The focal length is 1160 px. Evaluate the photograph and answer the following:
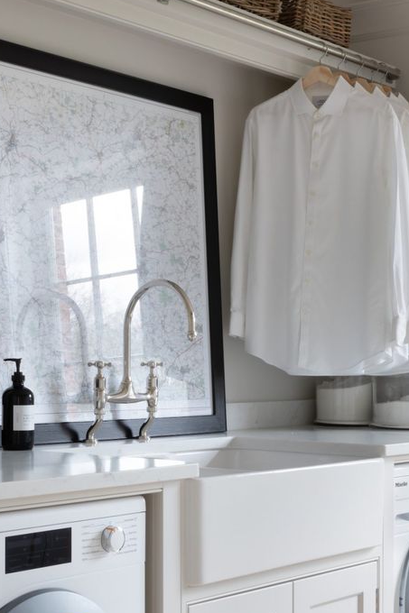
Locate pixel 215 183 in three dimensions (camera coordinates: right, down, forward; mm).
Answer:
(33, -365, 3470)

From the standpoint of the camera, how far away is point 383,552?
303 centimetres

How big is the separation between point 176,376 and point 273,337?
37cm

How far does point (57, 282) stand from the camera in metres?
2.93

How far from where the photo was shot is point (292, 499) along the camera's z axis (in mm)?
2672

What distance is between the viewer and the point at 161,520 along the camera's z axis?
2.37 meters

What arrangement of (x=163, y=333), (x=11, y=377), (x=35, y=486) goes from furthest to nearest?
(x=163, y=333), (x=11, y=377), (x=35, y=486)

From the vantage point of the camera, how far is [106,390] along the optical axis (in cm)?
304

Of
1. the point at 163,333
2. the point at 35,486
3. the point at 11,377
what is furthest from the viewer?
the point at 163,333

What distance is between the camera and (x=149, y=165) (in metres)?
3.25

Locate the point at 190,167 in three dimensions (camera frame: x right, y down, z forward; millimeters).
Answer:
(-41, -403, 3388)

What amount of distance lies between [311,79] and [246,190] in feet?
1.26

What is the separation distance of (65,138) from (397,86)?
1447 mm

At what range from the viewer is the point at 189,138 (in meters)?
3.39

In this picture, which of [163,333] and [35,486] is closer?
[35,486]

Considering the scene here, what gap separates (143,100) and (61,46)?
31 cm

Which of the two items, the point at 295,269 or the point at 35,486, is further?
the point at 295,269

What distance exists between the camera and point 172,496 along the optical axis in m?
2.40

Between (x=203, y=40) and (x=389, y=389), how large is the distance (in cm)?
125

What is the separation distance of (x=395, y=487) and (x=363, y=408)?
701 millimetres

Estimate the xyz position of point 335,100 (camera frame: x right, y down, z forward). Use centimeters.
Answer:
(39, -61, 346)

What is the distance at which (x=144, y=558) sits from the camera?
2357 mm

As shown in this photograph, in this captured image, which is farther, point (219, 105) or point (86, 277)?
point (219, 105)
